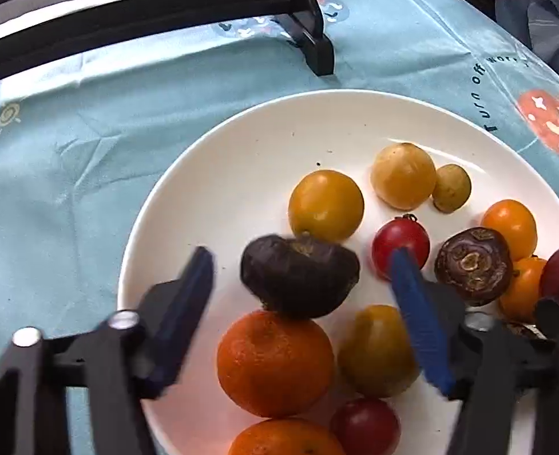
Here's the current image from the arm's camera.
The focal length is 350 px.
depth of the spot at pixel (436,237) 19.6 centimeters.
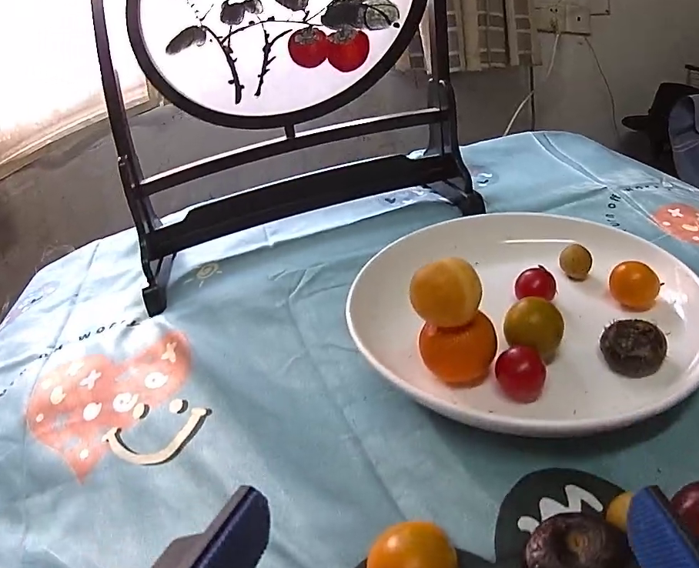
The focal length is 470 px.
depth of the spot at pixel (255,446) 26.7 centimeters.
